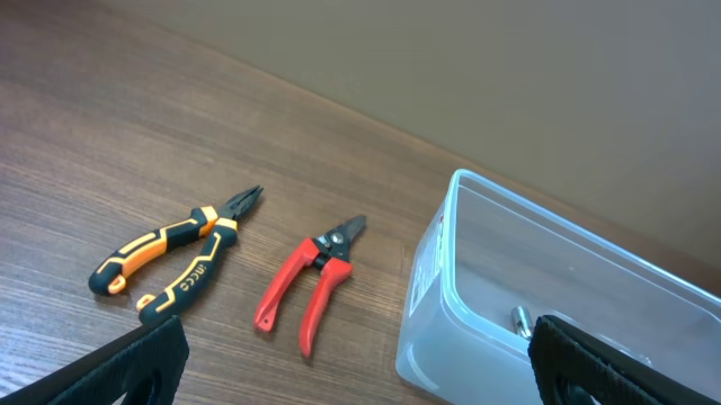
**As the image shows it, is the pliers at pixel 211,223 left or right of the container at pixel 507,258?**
left

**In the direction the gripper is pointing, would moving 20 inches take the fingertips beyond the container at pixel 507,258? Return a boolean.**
True

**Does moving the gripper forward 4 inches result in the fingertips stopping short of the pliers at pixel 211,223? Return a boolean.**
True

